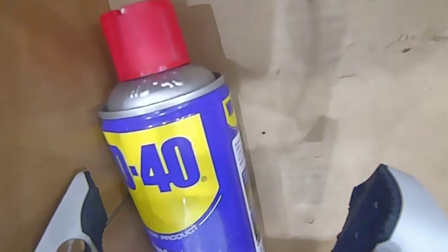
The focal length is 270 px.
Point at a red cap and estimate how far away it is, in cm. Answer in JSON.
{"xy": [144, 35], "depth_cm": 10.9}
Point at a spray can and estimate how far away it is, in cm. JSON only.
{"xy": [170, 119], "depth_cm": 10.9}
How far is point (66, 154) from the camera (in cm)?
11.5
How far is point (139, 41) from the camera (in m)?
0.110
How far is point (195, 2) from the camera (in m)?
0.140
